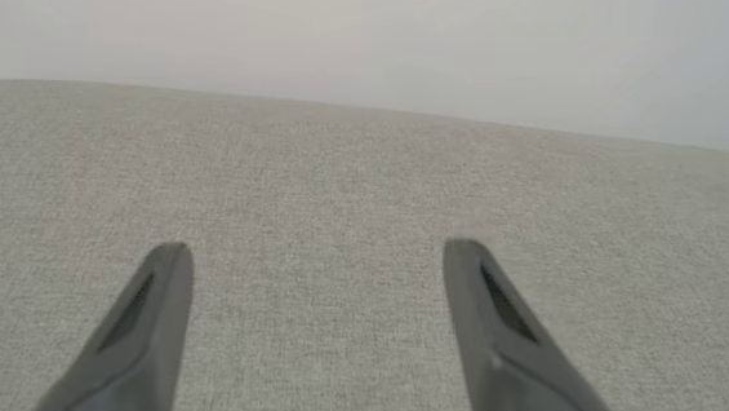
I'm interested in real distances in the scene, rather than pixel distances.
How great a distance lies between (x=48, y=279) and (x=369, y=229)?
157 millimetres

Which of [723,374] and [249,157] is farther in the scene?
[249,157]

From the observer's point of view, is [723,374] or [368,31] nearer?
[723,374]

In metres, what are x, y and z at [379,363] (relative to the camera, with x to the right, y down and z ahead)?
(0.005, 0.065, 0.267)

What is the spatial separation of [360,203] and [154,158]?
0.128 m

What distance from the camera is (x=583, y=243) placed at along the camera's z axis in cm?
34.9

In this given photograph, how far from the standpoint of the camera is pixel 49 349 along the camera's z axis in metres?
0.251

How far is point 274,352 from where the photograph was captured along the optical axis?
0.868 ft

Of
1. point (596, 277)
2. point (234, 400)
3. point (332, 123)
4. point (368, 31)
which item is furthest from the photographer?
point (368, 31)

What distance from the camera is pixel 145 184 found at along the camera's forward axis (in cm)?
34.8

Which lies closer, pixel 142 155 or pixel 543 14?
pixel 142 155

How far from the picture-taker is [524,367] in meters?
0.081

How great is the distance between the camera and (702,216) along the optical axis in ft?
1.271

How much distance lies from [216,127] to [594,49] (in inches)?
16.31

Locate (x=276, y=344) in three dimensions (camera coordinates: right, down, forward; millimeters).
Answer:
(-38, 58, 268)

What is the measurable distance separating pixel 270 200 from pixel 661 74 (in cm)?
49.7

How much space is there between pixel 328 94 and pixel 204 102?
21.3 cm

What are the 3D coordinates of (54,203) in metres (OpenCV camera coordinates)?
(-0.165, -0.001, 0.327)

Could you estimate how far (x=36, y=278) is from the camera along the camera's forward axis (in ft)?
0.920

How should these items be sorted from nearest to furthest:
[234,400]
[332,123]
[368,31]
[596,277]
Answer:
1. [234,400]
2. [596,277]
3. [332,123]
4. [368,31]

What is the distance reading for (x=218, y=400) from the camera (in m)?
0.243

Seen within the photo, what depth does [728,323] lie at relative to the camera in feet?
1.023

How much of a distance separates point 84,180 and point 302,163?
0.126 m
